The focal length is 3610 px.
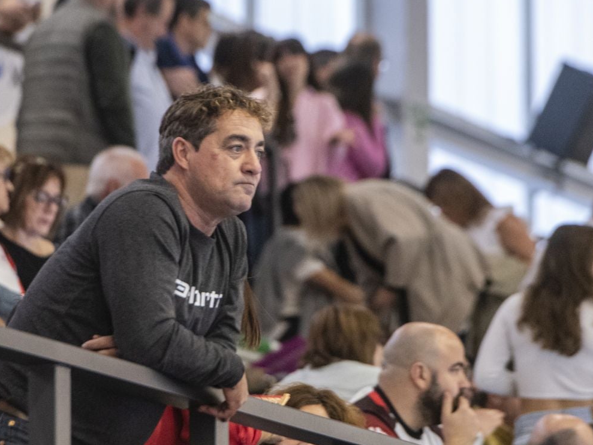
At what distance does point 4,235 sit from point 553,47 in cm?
2103

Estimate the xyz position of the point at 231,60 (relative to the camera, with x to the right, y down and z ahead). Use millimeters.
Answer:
(-315, -790, 17605)

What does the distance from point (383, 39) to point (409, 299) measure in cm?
1159

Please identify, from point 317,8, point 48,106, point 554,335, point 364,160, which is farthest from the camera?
point 317,8

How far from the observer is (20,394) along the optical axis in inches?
299

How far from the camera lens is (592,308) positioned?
13763mm

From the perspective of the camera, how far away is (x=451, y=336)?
1125 cm

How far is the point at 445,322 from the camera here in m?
18.0

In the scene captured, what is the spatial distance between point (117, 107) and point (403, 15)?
43.2 ft

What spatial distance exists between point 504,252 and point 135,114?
2.69 metres

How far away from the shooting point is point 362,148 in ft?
67.0

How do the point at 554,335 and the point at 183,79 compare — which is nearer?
the point at 554,335

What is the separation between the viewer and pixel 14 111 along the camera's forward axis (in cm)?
1900

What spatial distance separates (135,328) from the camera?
7304 mm

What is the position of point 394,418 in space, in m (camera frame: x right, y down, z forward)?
(0.30, 0.60, 11.00)

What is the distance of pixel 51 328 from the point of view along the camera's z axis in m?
7.55

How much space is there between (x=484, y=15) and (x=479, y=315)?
13.4 metres

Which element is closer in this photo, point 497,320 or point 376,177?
point 497,320

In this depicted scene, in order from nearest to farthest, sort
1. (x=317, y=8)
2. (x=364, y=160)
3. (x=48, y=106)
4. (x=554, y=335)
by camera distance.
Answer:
(x=554, y=335) < (x=48, y=106) < (x=364, y=160) < (x=317, y=8)

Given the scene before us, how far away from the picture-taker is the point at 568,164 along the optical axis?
32747 millimetres

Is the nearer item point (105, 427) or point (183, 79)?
point (105, 427)

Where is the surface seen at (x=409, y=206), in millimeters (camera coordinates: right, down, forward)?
(575, -84, 18445)

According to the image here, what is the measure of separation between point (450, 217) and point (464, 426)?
8.68 metres
